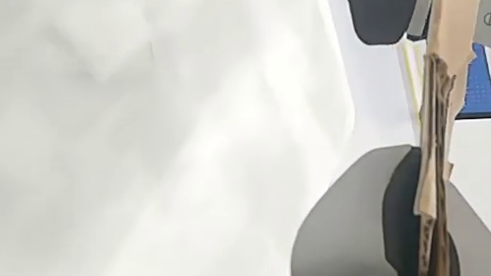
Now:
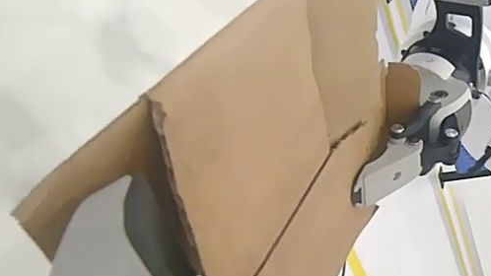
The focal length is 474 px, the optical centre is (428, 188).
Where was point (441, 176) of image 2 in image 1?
hidden
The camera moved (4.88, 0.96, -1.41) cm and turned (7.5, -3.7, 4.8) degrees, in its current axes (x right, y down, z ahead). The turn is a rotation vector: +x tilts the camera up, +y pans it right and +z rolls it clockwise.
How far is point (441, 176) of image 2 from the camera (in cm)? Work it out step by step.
In image 1: hidden, so can't triangulate
Depth by eye ≈ 368.0 cm
